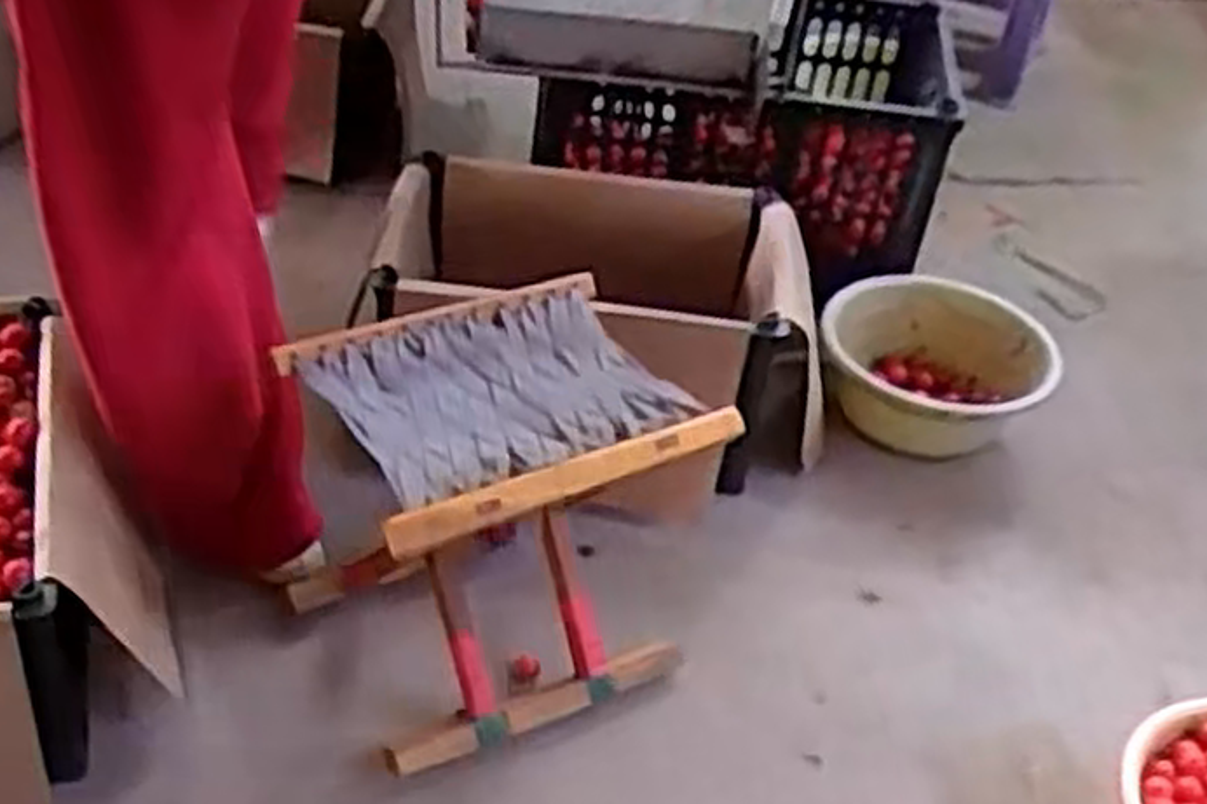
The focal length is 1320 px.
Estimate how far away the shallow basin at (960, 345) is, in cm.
154.1
